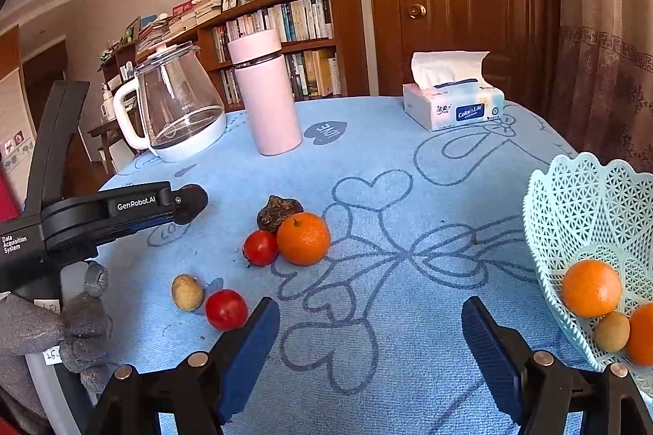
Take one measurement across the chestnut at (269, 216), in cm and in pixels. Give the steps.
Actual size ≈ 3.7 cm
Opposite edges: (257, 226), (292, 199)
Apparent size = √((292 - 257)² + (226 - 199)²) = 44 px
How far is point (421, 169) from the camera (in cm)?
28.4
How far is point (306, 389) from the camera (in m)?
0.14
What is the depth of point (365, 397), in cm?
13.4
